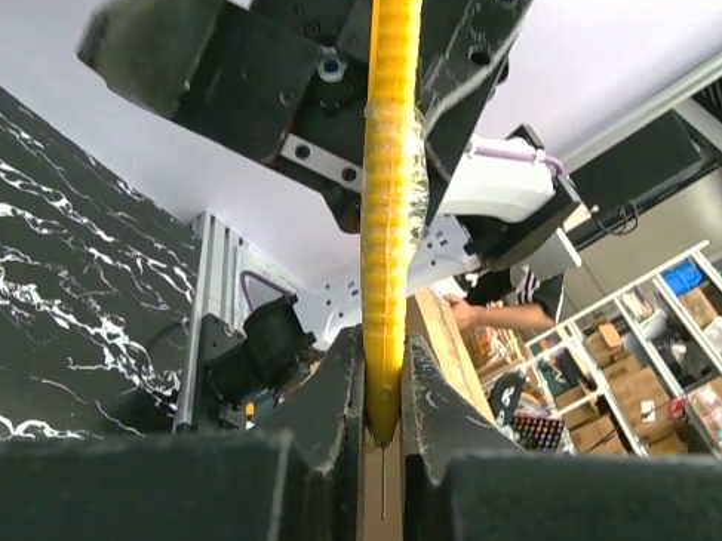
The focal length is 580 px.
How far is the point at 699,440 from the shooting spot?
3634mm

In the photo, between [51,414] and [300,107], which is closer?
[300,107]

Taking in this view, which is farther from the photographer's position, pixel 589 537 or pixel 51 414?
pixel 51 414

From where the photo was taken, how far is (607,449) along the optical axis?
372.0cm

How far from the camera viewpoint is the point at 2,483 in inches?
1.31

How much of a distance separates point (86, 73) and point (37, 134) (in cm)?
11.0

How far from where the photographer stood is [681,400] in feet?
12.232

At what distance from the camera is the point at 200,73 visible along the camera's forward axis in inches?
8.53

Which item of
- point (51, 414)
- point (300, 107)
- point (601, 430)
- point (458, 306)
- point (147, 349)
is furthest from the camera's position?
point (601, 430)

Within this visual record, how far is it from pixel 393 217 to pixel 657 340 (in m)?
4.538

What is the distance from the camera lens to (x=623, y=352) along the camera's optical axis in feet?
13.631

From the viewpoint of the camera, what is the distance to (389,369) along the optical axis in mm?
119

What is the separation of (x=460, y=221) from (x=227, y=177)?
17.09 inches

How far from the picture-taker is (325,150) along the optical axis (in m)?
0.236

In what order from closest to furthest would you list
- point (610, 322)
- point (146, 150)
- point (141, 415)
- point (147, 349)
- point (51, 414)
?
point (51, 414)
point (141, 415)
point (147, 349)
point (146, 150)
point (610, 322)

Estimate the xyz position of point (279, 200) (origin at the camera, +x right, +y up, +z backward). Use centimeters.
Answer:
(-12.6, 10.9, -91.2)

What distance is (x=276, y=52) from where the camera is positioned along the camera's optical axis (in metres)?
0.218

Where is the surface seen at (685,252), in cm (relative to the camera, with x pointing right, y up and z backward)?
(243.3, 13.4, -417.6)

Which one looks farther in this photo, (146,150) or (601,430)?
(601,430)

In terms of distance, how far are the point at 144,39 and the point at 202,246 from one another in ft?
2.283

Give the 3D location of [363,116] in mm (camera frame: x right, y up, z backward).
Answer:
(1, 63, -237)

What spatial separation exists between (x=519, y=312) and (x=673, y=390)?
2.754m

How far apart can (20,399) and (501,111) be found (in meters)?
0.702
